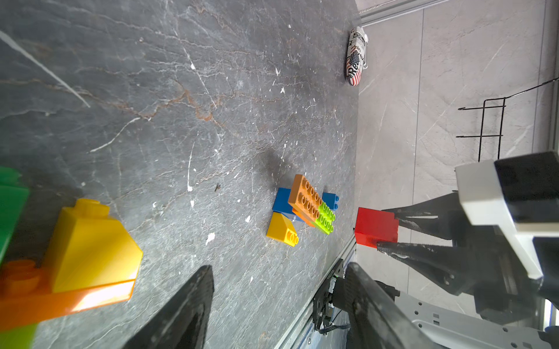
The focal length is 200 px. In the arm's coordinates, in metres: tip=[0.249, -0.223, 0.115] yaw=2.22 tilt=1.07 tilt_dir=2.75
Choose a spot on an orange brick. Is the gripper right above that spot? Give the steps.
Orange brick: pixel (305, 200)
Spot straight below the gripper: (168, 237)
Error right in the picture ≈ 0.120 m
Error up in the picture ≈ 0.014 m
Picture right, in the arm's axes = (cos(yaw), sin(yaw)) = (cos(2.22), sin(2.22)) = (-0.605, 0.797)
Picture up, in the arm's axes = (-sin(yaw), cos(yaw)) = (-0.797, -0.605)
Move = error right · picture right + error up · picture up = 0.120 · (-0.605, 0.797) + 0.014 · (-0.797, -0.605) = (-0.084, 0.087) m
New position = tip + move = (0.249, -0.223) + (-0.084, 0.087) = (0.165, -0.136) m
Length of the move = √((-0.084)² + 0.087²) = 0.121 m
Lined up (within 0.02 m)? 0.121 ≥ 0.02, so no
